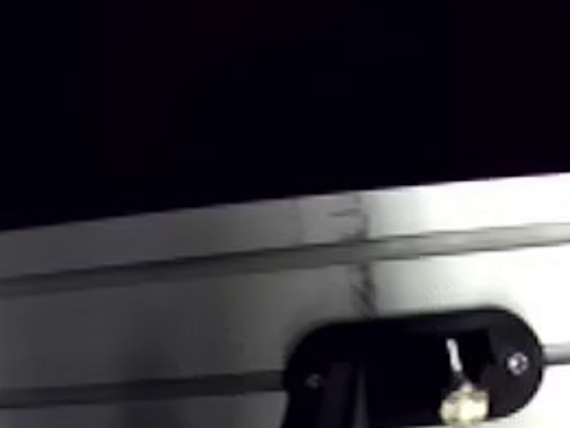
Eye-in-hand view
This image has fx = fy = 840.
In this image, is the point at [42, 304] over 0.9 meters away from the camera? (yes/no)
no
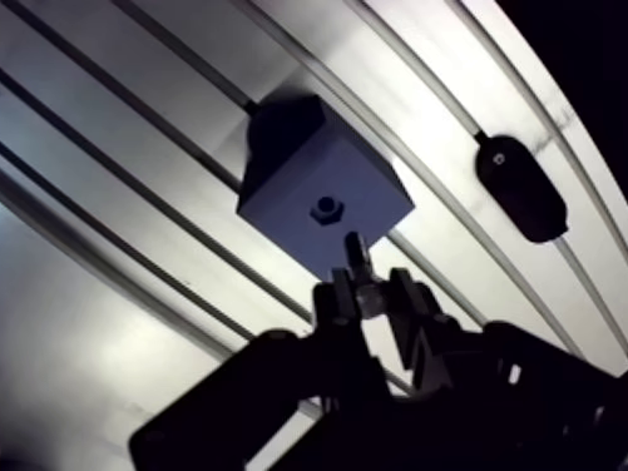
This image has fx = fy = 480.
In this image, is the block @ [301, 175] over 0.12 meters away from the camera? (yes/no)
yes
